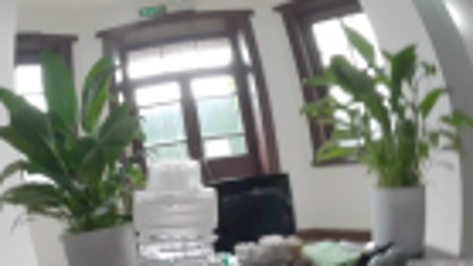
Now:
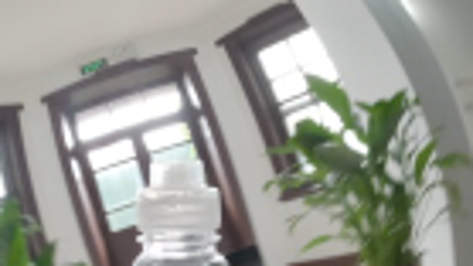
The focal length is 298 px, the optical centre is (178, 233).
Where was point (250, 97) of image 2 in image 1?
[299, 63]
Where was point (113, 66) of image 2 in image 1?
[171, 14]
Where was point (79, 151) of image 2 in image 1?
[127, 87]
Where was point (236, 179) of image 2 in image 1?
[273, 135]
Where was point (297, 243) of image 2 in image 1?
[322, 210]
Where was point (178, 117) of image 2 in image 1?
[227, 70]
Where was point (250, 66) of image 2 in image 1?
[303, 36]
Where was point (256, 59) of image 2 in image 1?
[310, 31]
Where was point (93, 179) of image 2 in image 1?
[137, 114]
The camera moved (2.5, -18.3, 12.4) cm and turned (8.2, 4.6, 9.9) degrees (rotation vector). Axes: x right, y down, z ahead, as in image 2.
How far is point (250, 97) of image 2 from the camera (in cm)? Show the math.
In image 1: (299, 63)
Lens distortion: too large to triangulate
Depth ≈ 312.6 cm
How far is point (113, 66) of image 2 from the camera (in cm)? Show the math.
In image 1: (171, 14)
Lens distortion: too large to triangulate
Depth ≈ 305.7 cm
